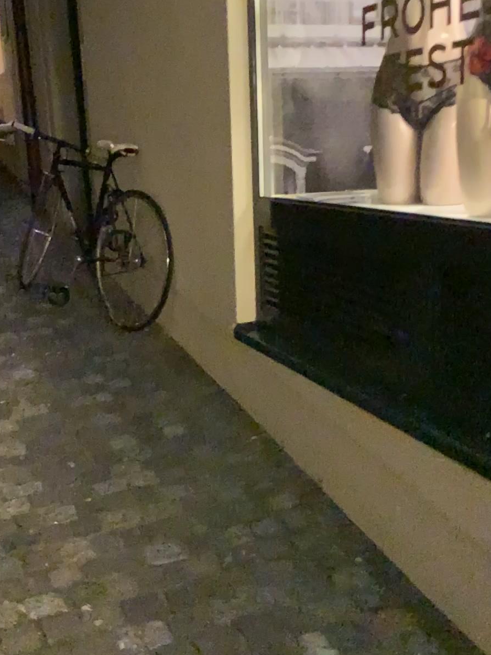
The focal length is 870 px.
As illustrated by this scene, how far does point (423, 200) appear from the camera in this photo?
2664 millimetres

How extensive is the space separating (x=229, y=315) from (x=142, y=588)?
1334mm

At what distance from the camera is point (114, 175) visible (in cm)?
452

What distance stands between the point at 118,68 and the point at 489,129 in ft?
8.77

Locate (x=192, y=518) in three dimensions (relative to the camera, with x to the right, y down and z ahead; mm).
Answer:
(-152, 544, 2506)

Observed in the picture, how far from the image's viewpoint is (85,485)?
2708 millimetres

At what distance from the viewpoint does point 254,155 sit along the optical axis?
302 cm

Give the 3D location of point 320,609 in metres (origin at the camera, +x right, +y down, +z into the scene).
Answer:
(0.18, 0.66, 2.08)

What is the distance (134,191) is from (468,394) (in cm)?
270

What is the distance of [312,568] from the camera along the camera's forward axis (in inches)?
88.7

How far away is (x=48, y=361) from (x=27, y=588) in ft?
5.57

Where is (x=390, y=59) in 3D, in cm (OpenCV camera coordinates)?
(43, -80, 258)

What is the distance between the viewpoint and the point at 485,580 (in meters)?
1.88

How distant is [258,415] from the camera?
3.06 metres

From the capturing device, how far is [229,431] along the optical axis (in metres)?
3.04

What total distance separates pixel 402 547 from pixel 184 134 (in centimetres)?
195

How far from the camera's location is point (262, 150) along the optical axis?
3030mm

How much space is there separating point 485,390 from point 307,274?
0.94 metres
